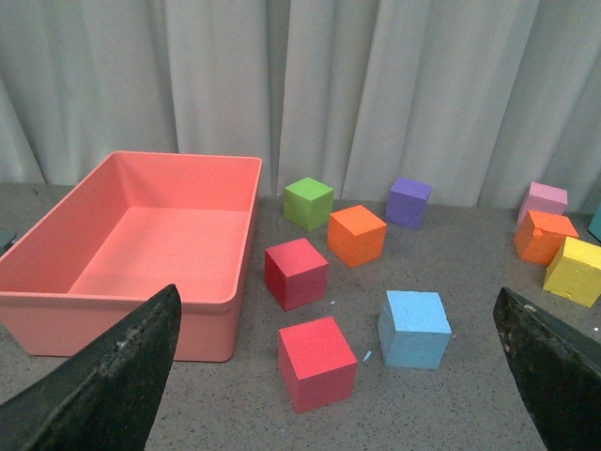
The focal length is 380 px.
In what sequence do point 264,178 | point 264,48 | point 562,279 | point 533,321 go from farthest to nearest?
1. point 264,178
2. point 264,48
3. point 562,279
4. point 533,321

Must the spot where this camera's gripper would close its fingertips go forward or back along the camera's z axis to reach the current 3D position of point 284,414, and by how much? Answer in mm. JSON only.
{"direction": "forward", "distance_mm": 265}

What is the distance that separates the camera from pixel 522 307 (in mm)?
89

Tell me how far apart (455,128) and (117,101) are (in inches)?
23.08

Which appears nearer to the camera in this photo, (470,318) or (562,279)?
(470,318)

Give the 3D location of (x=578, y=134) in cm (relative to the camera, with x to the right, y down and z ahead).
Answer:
(51.0, -17.6, 67.8)

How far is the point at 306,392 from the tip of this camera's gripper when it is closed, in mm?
283

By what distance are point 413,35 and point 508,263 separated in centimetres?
38.6

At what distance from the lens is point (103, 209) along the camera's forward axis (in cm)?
57.6

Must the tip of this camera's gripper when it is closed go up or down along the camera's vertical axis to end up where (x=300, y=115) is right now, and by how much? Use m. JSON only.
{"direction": "up", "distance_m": 0.216}

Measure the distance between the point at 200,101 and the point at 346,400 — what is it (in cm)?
52.3

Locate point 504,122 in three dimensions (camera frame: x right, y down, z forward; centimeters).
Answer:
(37.3, -19.7, 67.7)

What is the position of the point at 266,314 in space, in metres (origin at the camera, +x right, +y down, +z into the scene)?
(-0.043, 0.106, 0.477)

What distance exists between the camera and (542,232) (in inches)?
22.53

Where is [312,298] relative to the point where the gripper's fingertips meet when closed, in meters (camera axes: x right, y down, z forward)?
(0.006, 0.070, 0.390)

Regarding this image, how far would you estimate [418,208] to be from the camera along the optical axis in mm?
638

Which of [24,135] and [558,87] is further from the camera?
[24,135]

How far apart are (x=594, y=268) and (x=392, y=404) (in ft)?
1.129

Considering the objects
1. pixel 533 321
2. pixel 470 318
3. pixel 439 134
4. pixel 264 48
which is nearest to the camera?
pixel 533 321

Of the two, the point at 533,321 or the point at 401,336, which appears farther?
the point at 401,336

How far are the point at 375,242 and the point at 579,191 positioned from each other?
477 millimetres

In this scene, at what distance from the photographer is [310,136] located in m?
0.664

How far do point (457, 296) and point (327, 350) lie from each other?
0.255 meters

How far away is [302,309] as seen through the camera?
486 millimetres

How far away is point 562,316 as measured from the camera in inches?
19.77

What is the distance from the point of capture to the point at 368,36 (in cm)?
59.4

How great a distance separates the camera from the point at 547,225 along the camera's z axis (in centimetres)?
57.9
